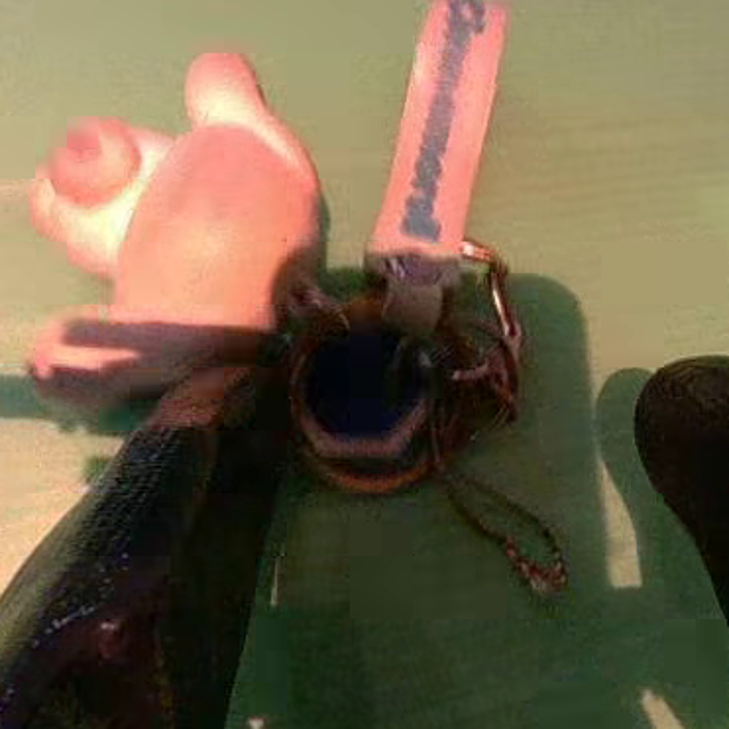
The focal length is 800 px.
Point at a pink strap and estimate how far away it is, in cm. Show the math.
Position in the image: (439, 120)
Edge pixels: (395, 154), (476, 170)
Apparent span = sqrt((476 - 395)**2 + (170 - 154)**2) = 83 px
True span ~ 1.2 cm
Distance from the camera = focal length * true span / apparent span = 800 * 1.2 / 83 = 11.6 cm
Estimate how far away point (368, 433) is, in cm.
10.9
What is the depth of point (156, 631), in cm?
6.1
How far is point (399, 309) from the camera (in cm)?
11.1
